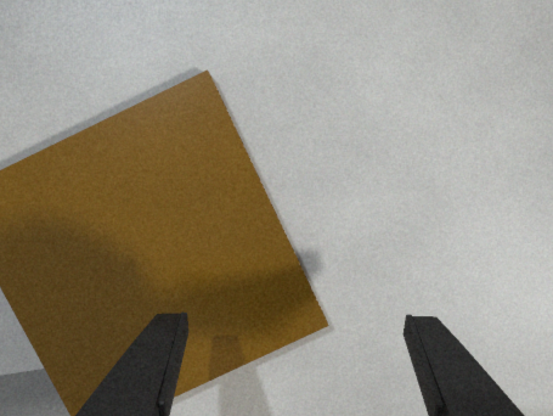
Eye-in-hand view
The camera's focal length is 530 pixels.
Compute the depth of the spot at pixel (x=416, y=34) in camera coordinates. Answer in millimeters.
167 millimeters
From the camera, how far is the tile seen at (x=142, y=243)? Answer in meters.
0.162 meters
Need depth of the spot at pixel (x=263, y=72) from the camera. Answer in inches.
6.6 inches
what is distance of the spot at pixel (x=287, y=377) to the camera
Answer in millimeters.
175 millimeters
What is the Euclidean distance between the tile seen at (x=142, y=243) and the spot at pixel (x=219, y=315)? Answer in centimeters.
3.3 centimeters
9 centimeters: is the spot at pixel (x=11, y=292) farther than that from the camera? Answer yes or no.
yes
